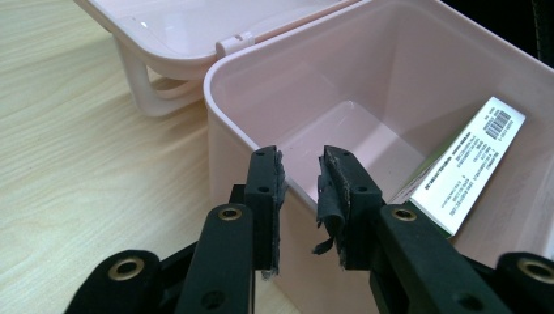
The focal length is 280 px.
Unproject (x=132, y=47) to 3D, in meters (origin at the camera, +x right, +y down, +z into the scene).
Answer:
(-0.079, -0.060, 0.155)

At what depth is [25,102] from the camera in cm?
24.4

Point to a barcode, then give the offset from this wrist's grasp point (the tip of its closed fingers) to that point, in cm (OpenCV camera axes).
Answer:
[498, 124], offset (14.7, -2.9, 8.6)

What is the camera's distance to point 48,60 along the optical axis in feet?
0.895

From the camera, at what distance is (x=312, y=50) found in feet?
0.626

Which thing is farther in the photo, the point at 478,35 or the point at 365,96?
the point at 365,96

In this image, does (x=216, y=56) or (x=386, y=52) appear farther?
(x=386, y=52)

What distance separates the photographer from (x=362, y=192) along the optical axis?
0.076m

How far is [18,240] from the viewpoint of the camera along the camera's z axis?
0.188 m

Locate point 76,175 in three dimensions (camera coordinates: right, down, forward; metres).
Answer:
(-0.155, 0.015, 0.218)

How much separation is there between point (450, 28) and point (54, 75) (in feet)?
1.151

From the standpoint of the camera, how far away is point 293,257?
0.470 ft

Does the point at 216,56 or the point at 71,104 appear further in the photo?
the point at 71,104

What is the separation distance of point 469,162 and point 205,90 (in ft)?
0.535

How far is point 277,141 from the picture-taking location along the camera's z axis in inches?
10.43

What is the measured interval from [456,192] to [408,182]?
0.118 meters

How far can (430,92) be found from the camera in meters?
0.257
